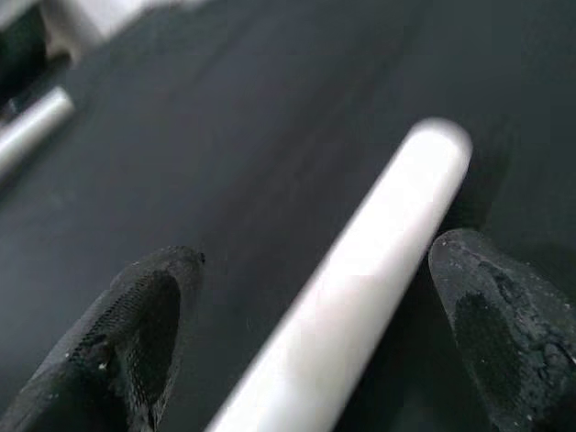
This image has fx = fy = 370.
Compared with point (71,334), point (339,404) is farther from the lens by 5.5 cm.
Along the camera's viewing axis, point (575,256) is 13.0 cm out.
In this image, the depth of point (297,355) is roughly 12.3 cm.
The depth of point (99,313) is 6.6 cm.
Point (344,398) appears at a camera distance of 11.9 cm.
